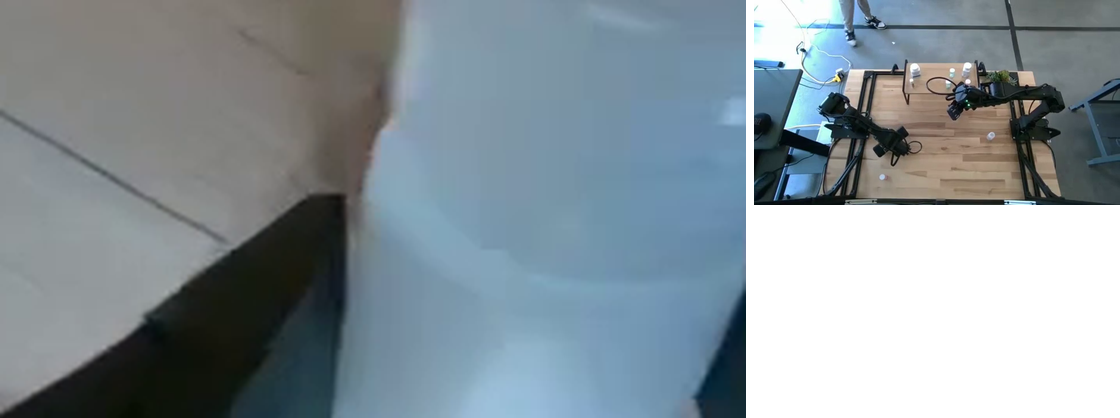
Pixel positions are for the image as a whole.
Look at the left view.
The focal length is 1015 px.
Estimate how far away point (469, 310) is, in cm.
8.9
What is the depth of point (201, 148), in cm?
11.6
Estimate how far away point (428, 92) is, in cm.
9.0
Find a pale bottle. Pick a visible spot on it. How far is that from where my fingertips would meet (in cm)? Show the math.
Where the fingertips would meet: pixel (530, 247), depth: about 11.0 cm
Pale bottle: pixel (572, 235), depth: about 8.5 cm
Ahead = object depth - fingertip depth = 8.5 - 11.0 = -2.5 cm
Right of the fingertips: about 0.1 cm
Down from the fingertips: about -0.5 cm
Total distance = sqrt(ahead^2 + right^2 + down^2) = sqrt((-2.5)^2 + 0.1^2 + (-0.5)^2) = 2.6 cm
